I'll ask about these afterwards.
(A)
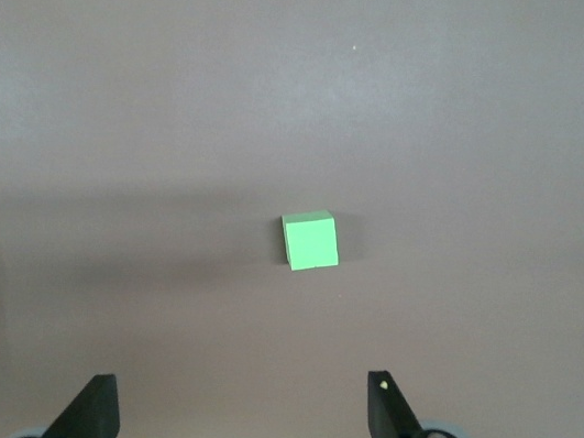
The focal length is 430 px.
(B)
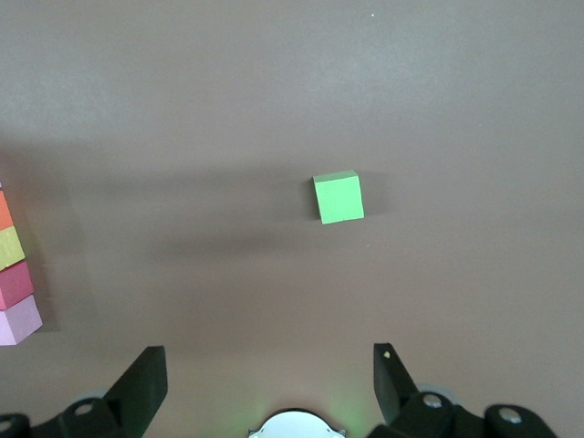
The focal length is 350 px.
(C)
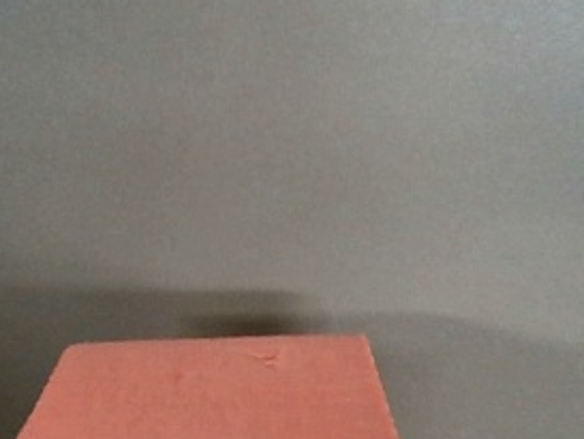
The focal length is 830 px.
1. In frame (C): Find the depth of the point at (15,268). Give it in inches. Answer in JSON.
{"value_in": 8.0}
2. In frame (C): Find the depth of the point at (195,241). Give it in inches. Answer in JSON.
{"value_in": 7.8}
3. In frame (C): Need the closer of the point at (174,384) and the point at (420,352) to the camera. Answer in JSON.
{"value": "point at (174,384)"}
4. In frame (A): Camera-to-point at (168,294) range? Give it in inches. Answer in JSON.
{"value_in": 23.0}
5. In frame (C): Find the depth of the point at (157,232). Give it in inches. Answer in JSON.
{"value_in": 7.8}
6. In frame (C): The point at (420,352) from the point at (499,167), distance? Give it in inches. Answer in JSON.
{"value_in": 1.9}
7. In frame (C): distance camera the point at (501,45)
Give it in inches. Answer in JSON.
{"value_in": 7.1}
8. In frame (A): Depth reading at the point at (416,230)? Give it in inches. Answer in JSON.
{"value_in": 23.1}
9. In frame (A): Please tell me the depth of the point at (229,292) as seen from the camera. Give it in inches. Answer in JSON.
{"value_in": 23.2}
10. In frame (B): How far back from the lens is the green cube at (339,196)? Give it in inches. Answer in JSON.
{"value_in": 19.0}
